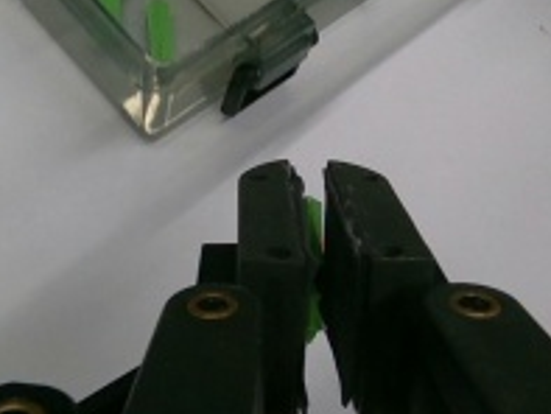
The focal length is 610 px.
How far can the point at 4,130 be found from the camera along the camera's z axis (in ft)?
0.551

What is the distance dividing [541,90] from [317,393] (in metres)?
0.139

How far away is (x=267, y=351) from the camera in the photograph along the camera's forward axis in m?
0.081

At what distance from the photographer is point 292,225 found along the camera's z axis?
8.8 cm

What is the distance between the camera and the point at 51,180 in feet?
0.545

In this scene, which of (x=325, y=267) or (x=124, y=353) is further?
(x=124, y=353)

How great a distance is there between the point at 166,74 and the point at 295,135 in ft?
0.189

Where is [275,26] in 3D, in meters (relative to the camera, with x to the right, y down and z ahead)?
(0.000, -0.047, 0.159)

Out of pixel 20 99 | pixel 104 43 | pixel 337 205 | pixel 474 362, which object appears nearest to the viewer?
pixel 474 362

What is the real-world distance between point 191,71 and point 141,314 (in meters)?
0.064

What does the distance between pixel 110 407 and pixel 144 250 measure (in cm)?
9.7

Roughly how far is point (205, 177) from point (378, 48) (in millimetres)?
80

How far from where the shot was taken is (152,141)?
177 millimetres

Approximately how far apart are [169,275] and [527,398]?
0.118 meters

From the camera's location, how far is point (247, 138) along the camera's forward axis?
0.609ft

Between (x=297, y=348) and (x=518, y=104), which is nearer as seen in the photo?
(x=297, y=348)

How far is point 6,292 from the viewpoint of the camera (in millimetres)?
152

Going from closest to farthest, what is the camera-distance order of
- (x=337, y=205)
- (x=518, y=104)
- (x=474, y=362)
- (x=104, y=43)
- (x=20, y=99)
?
(x=474, y=362), (x=337, y=205), (x=104, y=43), (x=20, y=99), (x=518, y=104)

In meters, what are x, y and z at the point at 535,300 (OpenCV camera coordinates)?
(0.081, 0.029, 0.189)

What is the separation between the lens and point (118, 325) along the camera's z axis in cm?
15.6

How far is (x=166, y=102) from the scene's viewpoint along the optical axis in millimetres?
156

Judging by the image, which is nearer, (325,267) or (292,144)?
(325,267)

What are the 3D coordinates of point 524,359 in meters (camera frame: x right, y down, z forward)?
(0.026, 0.016, 0.064)
